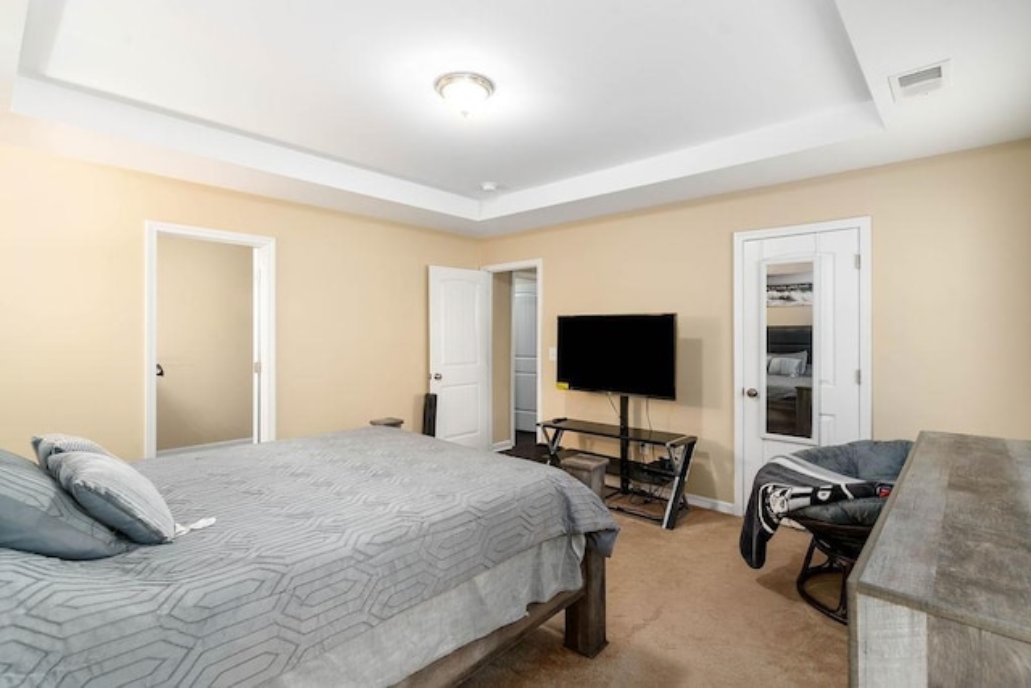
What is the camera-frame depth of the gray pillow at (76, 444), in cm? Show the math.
Edge pixels: (38, 463), (107, 449)
Real size parallel to the image plane ≈ 24.0 cm
Size in pixels = √((107 − 38)² + (463 − 449)²) = 70 px
Focal length ≈ 510 px
Distance = focal length × real size ÷ size in pixels = 510 × 24.0 ÷ 70 = 174.9 cm
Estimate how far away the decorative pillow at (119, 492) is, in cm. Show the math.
Edge pixels: (51, 455), (175, 537)
Real size parallel to the image plane ≈ 39.3 cm
Size in pixels = √((175 − 51)² + (537 − 455)²) = 149 px
Distance = focal length × real size ÷ size in pixels = 510 × 39.3 ÷ 149 = 134.5 cm
